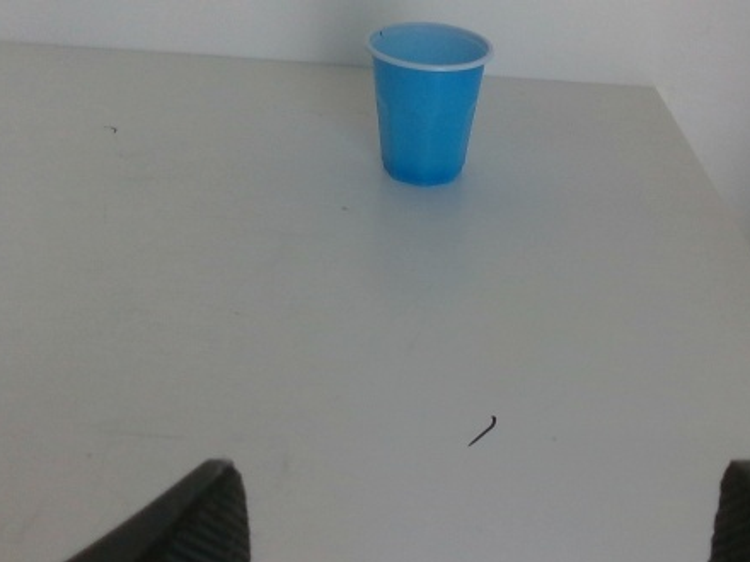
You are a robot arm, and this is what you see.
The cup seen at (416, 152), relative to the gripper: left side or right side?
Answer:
Left.
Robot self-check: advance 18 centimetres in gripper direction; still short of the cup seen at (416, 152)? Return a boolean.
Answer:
True
